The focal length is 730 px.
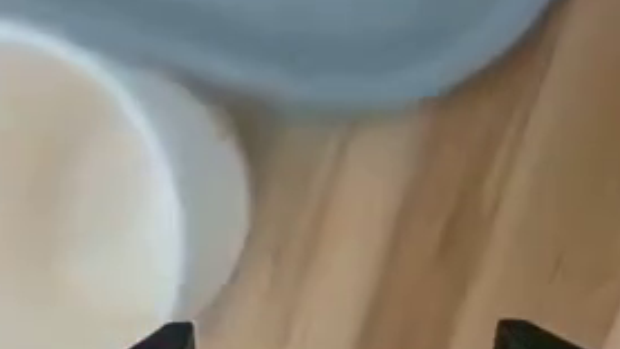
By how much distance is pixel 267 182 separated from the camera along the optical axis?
0.778 ft

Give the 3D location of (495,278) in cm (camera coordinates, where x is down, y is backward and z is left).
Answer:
(3.3, -23.2, -5.9)

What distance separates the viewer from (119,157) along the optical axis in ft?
0.725

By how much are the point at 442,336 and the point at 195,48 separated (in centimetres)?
12.0

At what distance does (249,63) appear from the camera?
22.1 centimetres

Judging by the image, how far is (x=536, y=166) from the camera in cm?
22.9

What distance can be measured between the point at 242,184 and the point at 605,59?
118mm

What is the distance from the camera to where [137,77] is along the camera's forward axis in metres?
0.211

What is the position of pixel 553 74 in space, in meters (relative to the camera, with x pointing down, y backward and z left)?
(-0.030, -0.227, -0.074)

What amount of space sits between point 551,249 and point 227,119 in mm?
110

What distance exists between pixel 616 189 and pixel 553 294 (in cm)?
3.8

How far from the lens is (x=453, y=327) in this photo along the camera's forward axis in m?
0.234

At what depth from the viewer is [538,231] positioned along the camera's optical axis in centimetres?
23.0

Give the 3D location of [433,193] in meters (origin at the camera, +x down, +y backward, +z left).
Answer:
(0.006, -0.233, -0.039)

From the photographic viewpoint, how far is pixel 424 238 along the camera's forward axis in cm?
23.3

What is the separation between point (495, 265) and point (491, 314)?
0.016 meters

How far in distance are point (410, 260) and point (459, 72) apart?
0.062m

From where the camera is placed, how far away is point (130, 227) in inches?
8.79
